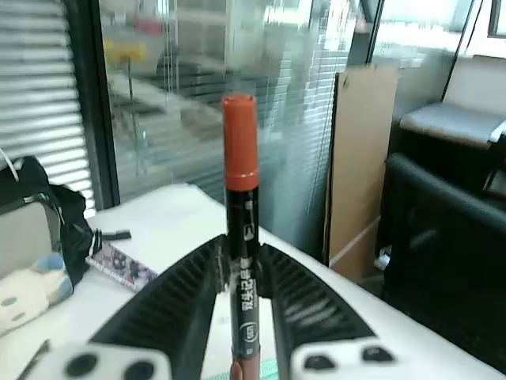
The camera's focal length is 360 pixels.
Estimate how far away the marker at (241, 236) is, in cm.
13.2
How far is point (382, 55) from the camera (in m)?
1.19
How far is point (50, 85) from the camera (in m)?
0.59
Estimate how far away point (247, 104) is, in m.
0.11
